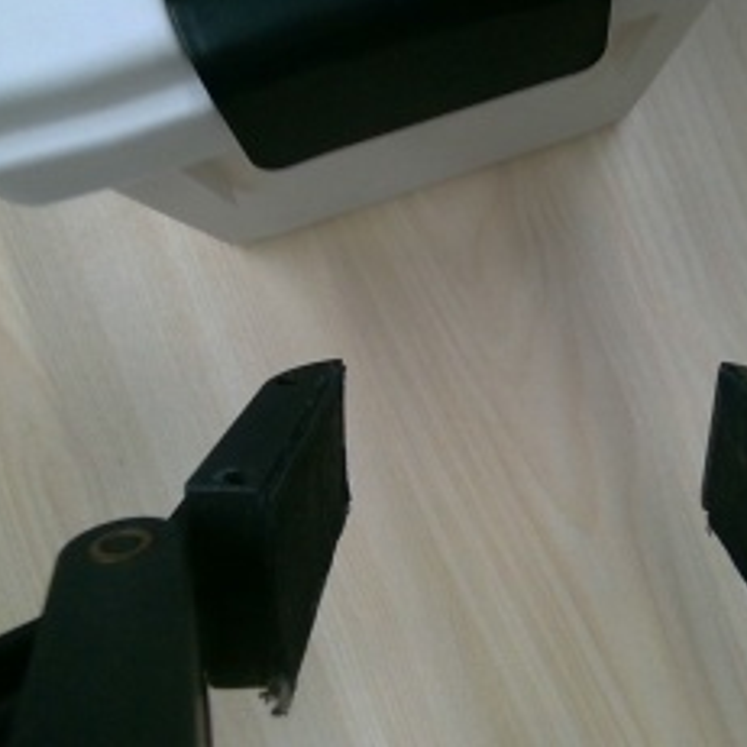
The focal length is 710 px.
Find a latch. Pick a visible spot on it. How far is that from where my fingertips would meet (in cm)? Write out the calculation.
Where the fingertips would meet: pixel (513, 399), depth ≈ 11.2 cm
Latch: pixel (399, 46), depth ≈ 10.9 cm
Forward = object depth − fingertip depth = 10.9 − 11.2 = -0.3 cm
Right of the fingertips ≈ -1.8 cm
Down from the fingertips ≈ -5.5 cm
Straight-line distance = √(forward² + right² + down²) = √((-0.3)² + (-1.8)² + (-5.5)²) = 5.8 cm
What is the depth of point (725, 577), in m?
0.248
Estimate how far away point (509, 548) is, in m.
0.247
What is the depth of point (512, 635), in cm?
24.6
